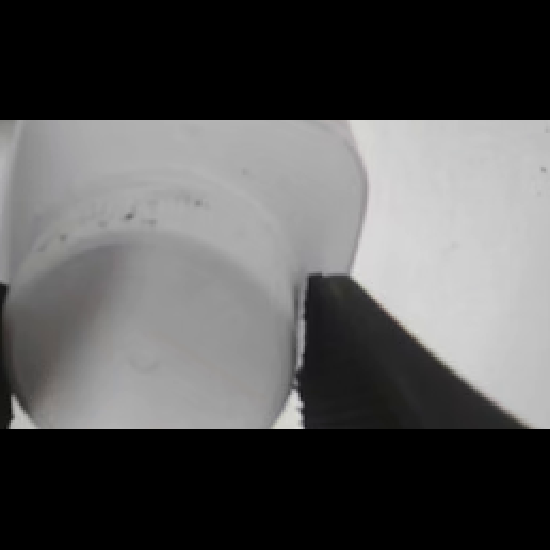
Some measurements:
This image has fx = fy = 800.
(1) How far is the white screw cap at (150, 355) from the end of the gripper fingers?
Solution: 1.9cm
